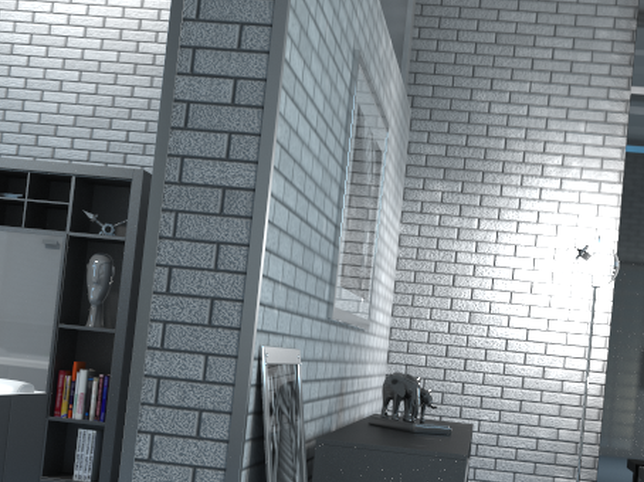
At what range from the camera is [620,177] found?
7573 mm

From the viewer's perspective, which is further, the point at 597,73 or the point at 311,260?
the point at 597,73

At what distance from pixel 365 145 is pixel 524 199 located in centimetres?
260

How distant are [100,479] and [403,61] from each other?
302cm

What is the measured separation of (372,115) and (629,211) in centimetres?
256

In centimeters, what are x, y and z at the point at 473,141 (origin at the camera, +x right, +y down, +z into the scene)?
(92, -61, 771)

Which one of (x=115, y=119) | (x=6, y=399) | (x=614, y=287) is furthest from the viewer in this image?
(x=115, y=119)

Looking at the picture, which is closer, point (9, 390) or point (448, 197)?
point (9, 390)

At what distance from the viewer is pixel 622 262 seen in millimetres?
7373

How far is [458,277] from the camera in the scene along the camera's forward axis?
25.1ft

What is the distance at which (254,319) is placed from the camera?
320cm

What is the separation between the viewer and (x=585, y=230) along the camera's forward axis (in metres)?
7.57

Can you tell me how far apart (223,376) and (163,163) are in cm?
57

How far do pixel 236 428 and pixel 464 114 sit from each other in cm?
484

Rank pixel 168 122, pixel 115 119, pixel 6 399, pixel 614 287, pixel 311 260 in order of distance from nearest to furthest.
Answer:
pixel 168 122
pixel 311 260
pixel 6 399
pixel 614 287
pixel 115 119

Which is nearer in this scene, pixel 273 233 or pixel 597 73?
pixel 273 233

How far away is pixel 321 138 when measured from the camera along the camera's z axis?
13.5 ft

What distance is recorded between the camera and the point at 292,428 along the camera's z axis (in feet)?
12.3

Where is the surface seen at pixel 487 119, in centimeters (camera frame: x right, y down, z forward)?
(101, -74, 771)

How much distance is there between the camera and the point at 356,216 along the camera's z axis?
17.0ft

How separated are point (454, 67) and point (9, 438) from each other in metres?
3.75

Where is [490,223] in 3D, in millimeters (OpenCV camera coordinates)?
(1023, -106, 7646)

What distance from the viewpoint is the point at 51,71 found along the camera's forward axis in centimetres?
810
